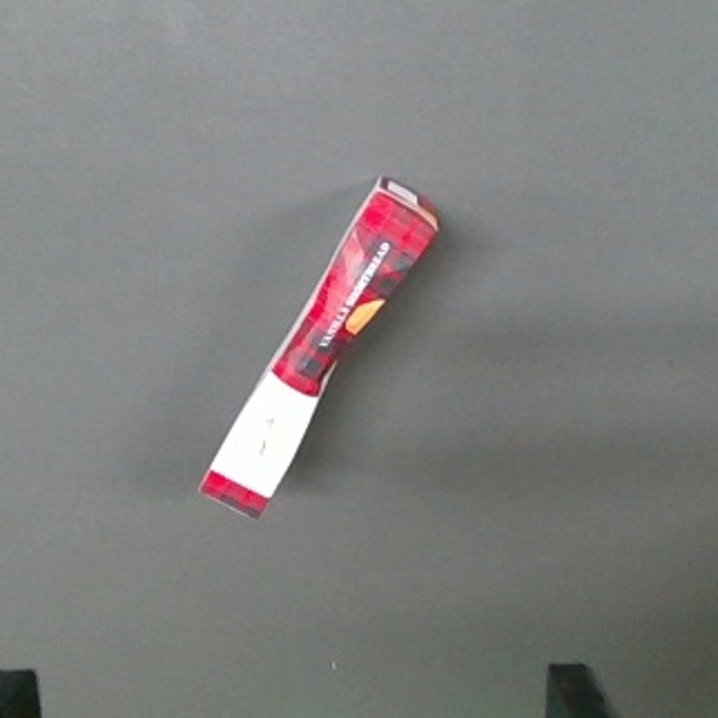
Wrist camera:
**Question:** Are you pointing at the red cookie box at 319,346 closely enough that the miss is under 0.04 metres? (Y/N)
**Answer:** Y

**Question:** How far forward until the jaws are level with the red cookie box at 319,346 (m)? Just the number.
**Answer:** 0.358

